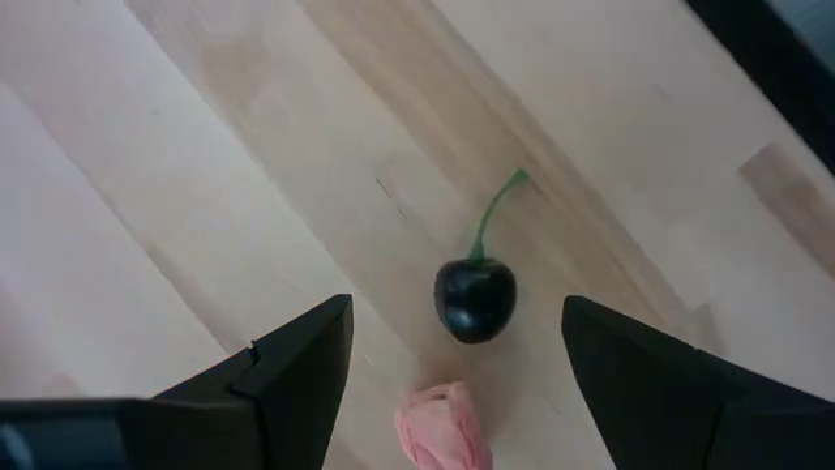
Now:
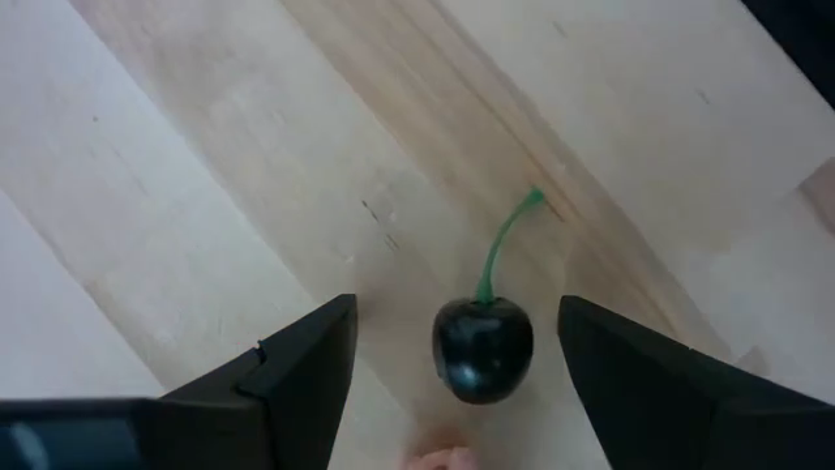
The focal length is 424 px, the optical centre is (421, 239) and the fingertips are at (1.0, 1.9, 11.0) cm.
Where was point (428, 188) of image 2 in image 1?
[431, 168]
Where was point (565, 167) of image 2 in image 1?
[545, 150]
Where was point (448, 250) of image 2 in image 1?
[446, 218]
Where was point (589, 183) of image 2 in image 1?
[565, 164]
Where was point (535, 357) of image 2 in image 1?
[520, 306]
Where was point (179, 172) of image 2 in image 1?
[224, 157]
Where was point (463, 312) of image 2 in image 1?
[459, 268]
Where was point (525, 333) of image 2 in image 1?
[510, 284]
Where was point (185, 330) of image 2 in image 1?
[231, 289]
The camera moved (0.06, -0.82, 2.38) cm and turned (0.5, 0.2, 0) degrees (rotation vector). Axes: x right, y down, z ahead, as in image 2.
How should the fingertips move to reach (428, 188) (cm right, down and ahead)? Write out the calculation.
In image 1: (431, 168)
Lens distortion: small
Without the rotation = (431, 168) rotated by (-0.5, -0.2, 0) degrees = (430, 172)
Shift in y = 172 - 188 = -16 px
Pixels from centre = 172 - 239 = -67 px
Depth = (focal length * move down - pixels from centre * move ahead) / shift = (424 * (-0.82) - (-67) * 2.38) / (-16) = (-347.68 - (-159.46)) / (-16) = -188.22 / (-16) = 11.8 cm
Right of the camera = (x - centre x) * depth / focal length = (428 - 421) * 11.8 / 424 = 0.2 cm
Down from the camera = (y - centre y) * depth / focal length = (188 - 239) * 11.8 / 424 = -1.4 cm
From the fingertips = (right, down, depth) - fingertips = (0.2, -1.4, 11.8) - (1.0, 1.9, 11.0) = (-0.8, -3.3, 0.8) cm
Between the fingers? no
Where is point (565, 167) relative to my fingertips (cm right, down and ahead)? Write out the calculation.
In image 1: (545, 150)
Lens distortion: small
Without the rotation = (545, 150) rotated by (-0.5, -0.2, 0) degrees = (543, 154)
Shift in x = 543 - 565 = -22 px
Pixels from centre = 543 - 421 = 122 px
Depth = (focal length * move right - pixels from centre * move ahead) / shift = (424 * 0.06 - 122 * 2.38) / (-22) = (25.44 - 290.36) / (-22) = -264.92 / (-22) = 12.0 cm
Right of the camera = (x - centre x) * depth / focal length = (565 - 421) * 12.0 / 424 = 4.1 cm
Down from the camera = (y - centre y) * depth / focal length = (167 - 239) * 12.0 / 424 = -2.0 cm
From the fingertips = (right, down, depth) - fingertips = (4.1, -2.0, 12.0) - (1.0, 1.9, 11.0) = (3.1, -3.9, 1.0) cm
Between the fingers? no
